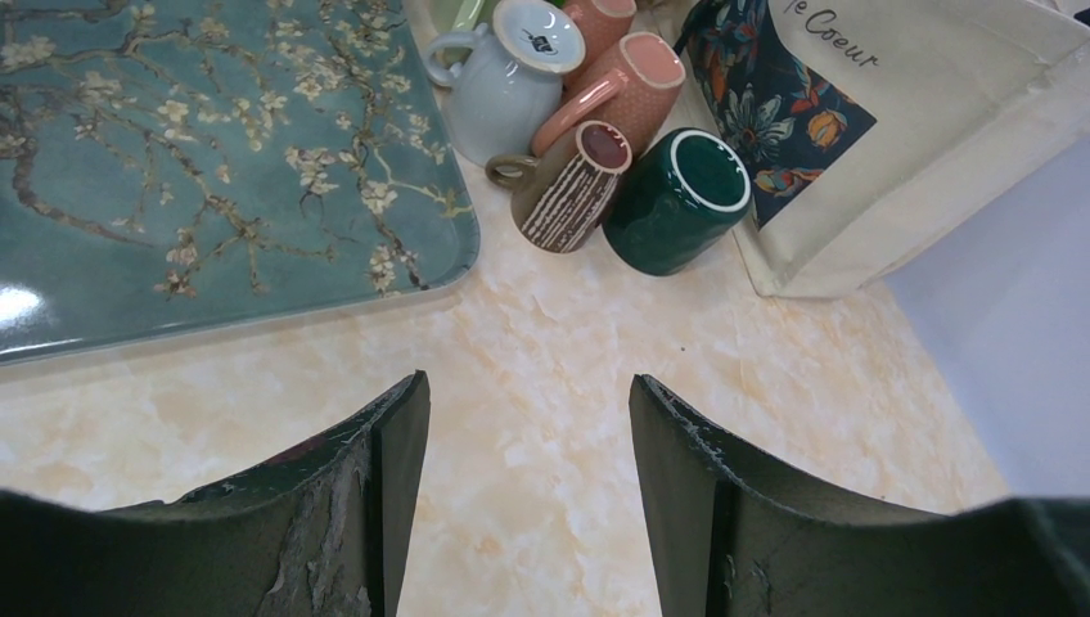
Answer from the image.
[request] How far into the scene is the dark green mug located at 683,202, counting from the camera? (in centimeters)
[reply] 38.1 centimeters
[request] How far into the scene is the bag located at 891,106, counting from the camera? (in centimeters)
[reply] 37.4 centimeters
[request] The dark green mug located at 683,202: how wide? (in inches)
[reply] 3.2 inches
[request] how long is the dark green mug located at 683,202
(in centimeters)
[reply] 11.4 centimeters
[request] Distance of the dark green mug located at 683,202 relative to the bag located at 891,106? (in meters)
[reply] 0.155 meters
